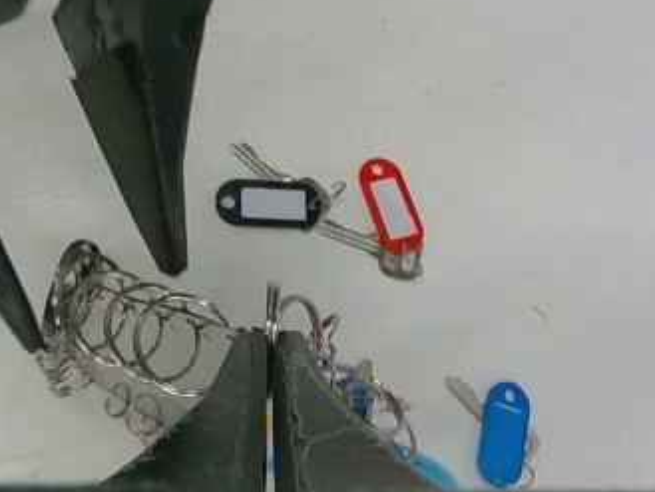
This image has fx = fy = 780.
If the red-tagged key near x=387, y=194 shifted slightly right in the frame, would the horizontal distance between the red-tagged key near x=387, y=194 and the blue-tagged key near x=506, y=413 shrink?
yes
After rotating this photo by 360 degrees, is the blue-tagged key near x=506, y=413 to the left or right of the red-tagged key near x=387, y=194?
right
